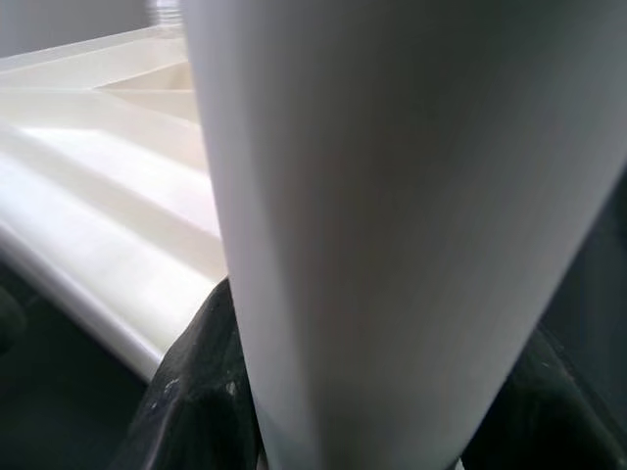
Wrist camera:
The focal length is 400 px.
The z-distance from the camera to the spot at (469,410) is 6 centimetres.
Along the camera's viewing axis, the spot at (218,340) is 6 centimetres out.
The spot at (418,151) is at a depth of 4 centimetres.
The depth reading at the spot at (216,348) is 6 centimetres.
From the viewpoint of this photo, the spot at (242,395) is 6 centimetres away.
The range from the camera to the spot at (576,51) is 4 centimetres.
